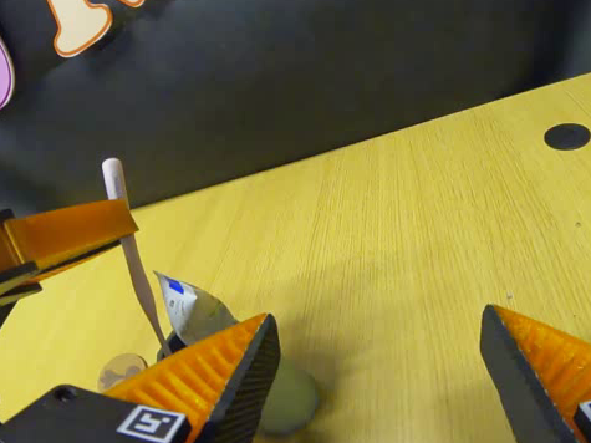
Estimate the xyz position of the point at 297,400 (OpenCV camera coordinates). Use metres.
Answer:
(-0.005, 0.142, 0.254)

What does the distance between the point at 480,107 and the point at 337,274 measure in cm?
34.1

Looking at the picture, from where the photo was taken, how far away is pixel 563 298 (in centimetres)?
23.8

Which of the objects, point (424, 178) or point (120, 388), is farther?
point (424, 178)

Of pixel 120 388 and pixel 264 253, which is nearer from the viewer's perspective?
pixel 120 388

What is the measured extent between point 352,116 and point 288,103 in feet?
0.312

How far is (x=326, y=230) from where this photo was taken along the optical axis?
426mm

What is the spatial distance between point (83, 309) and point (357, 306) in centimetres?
39.9

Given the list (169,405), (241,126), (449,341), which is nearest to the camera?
(169,405)

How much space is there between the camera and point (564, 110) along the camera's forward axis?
39.5 cm

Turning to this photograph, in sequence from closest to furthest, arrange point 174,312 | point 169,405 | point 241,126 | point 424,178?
1. point 169,405
2. point 174,312
3. point 424,178
4. point 241,126

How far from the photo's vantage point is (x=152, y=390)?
10.6 cm

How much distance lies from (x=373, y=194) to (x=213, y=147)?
0.289m

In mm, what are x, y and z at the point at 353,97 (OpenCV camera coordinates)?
(78, -194, 524)

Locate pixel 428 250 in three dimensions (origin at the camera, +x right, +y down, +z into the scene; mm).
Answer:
(115, 32, 338)

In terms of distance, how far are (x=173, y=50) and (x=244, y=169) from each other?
0.236 meters

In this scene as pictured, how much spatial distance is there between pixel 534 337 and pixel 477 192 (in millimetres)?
283

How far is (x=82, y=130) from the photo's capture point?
23.80 inches

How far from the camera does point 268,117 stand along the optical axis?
560mm

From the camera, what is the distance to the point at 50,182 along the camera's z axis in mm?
697

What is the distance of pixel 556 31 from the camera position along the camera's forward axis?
0.418 metres

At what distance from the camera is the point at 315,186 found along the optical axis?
51.4 cm

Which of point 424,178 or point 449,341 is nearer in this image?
point 449,341
